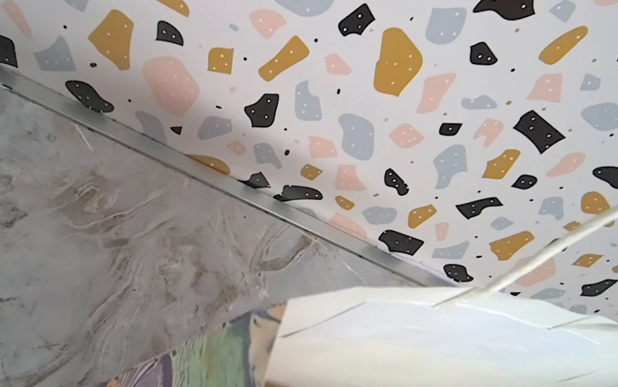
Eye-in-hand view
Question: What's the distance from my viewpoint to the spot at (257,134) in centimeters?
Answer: The spot at (257,134) lies at roughly 48.3cm from the camera.

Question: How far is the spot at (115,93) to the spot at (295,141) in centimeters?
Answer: The direct distance between the spot at (115,93) and the spot at (295,141) works out to 18.8cm.

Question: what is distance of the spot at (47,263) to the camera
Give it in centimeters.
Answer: The photo places the spot at (47,263) at a depth of 33.6cm.

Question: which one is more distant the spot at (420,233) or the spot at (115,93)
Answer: Of the spot at (420,233) and the spot at (115,93), the more distant from the viewpoint is the spot at (420,233).

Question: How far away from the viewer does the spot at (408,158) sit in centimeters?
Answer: The distance from the camera to the spot at (408,158) comes out to 50.5cm.

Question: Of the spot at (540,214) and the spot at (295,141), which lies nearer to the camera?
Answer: When the spot at (540,214) and the spot at (295,141) are compared by distance to the camera, the closer is the spot at (295,141).

